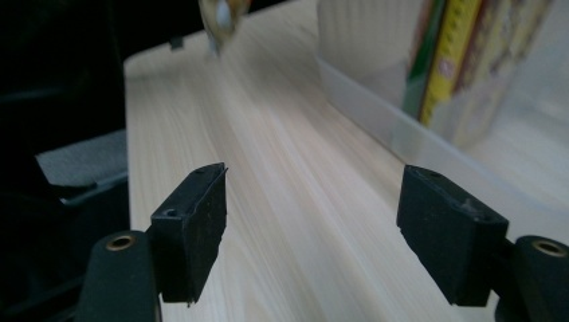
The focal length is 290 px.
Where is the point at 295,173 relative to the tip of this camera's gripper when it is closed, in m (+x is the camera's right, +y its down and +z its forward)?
(0.001, 0.004, 0.126)

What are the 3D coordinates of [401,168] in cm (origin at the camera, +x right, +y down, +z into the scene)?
(9.0, 0.6, 22.2)

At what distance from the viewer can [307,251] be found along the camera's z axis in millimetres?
190

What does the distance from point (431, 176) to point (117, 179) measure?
1322mm

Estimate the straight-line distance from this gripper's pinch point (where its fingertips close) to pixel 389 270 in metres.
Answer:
0.100

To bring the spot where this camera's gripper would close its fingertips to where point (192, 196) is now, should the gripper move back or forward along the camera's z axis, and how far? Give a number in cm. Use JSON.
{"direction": "back", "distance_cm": 3.7}

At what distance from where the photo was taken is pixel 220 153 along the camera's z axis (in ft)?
0.895

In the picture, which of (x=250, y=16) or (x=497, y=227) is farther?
(x=250, y=16)

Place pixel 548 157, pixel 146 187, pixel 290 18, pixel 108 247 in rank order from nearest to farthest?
pixel 108 247, pixel 548 157, pixel 146 187, pixel 290 18

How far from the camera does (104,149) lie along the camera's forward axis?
52.97 inches

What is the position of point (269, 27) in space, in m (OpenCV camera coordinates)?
(-0.024, -0.208, 0.452)

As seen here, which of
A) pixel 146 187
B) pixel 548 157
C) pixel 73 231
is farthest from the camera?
pixel 73 231

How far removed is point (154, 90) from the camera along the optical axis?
380 mm

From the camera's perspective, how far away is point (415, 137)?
0.187 m

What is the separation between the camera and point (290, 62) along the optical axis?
0.365m

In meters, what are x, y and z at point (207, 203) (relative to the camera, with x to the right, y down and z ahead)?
(-0.021, 0.011, 0.078)

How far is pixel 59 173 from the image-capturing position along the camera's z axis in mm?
1282

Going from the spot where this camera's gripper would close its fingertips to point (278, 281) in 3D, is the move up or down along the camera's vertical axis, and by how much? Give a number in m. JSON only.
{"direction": "down", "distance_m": 0.068}

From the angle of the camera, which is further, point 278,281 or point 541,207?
point 278,281

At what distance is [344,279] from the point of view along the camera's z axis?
174 mm

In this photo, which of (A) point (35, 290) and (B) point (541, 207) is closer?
(B) point (541, 207)

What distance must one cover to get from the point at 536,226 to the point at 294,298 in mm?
130

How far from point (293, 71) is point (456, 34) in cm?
21.6

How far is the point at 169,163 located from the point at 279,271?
15.5 cm

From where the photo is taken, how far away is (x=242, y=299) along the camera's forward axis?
17.7 centimetres

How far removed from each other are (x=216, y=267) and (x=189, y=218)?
0.464 ft

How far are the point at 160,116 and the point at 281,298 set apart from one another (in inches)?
9.97
